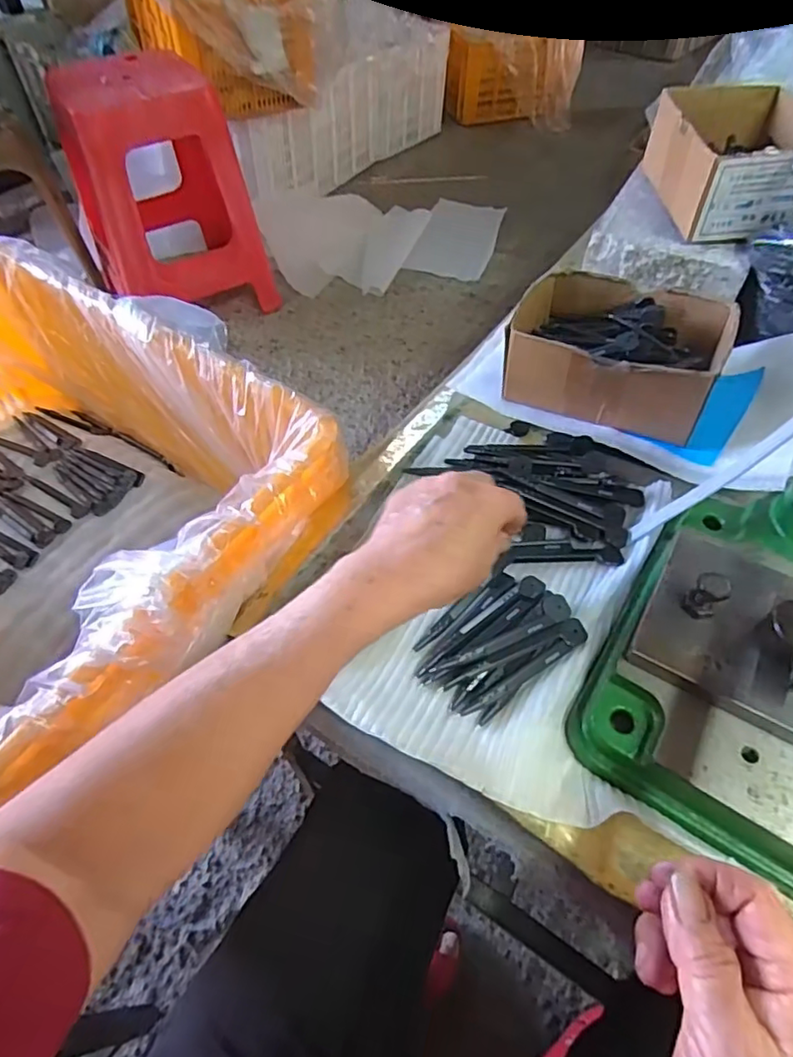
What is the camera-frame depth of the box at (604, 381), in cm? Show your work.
Opposite edges: (507, 325), (717, 377)
Actual span across the line of sight ~ 18.3 cm
Span in the image = sqrt((717 - 507)**2 + (377 - 325)**2) = 216 px
Focal length ~ 590 px
Depth = focal length * actual span / span in the image = 590 * 18.3 / 216 = 50.0 cm
